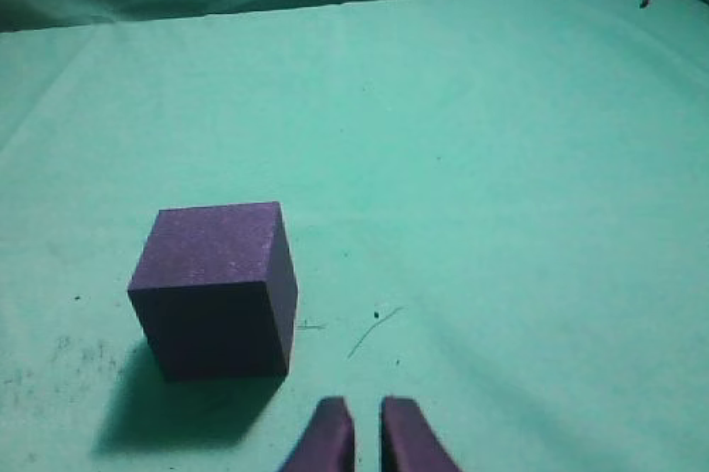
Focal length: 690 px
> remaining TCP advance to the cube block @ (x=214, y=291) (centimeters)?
14.6
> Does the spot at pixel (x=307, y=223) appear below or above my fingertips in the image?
above
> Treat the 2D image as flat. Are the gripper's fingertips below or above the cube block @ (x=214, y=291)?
below
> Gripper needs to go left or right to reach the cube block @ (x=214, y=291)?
left
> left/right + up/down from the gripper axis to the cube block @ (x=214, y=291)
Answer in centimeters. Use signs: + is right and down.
(-5.5, 5.8)
